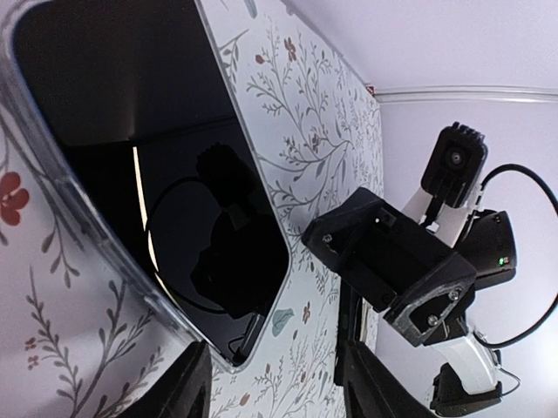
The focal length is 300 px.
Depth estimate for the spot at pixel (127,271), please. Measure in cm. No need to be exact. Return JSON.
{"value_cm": 8}
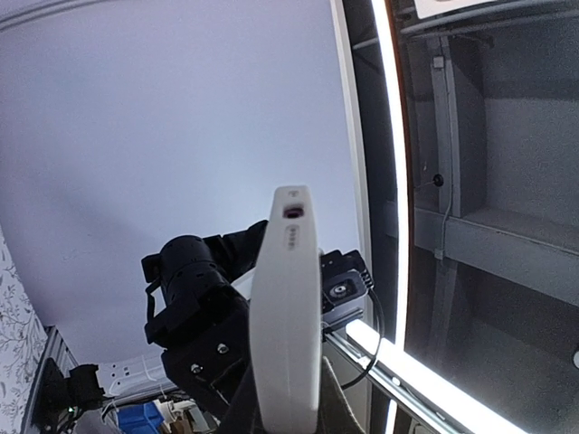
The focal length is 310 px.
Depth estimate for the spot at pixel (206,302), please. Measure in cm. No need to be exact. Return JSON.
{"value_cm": 18}
